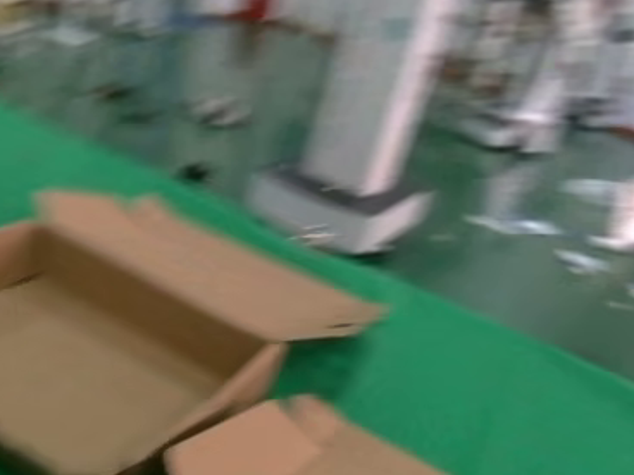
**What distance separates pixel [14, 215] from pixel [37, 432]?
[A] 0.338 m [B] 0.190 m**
[A] 0.338 m

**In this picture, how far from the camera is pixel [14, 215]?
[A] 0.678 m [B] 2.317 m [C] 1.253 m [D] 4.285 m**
[A] 0.678 m

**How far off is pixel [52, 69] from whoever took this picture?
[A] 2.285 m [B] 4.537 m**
[B] 4.537 m

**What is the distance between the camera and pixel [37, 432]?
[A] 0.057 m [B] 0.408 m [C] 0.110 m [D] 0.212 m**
[B] 0.408 m

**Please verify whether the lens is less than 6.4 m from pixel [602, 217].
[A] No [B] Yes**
[B] Yes

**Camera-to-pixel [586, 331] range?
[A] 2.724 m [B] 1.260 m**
[A] 2.724 m

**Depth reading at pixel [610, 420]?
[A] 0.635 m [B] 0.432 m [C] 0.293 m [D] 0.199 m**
[A] 0.635 m

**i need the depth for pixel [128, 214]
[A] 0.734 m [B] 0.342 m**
[A] 0.734 m

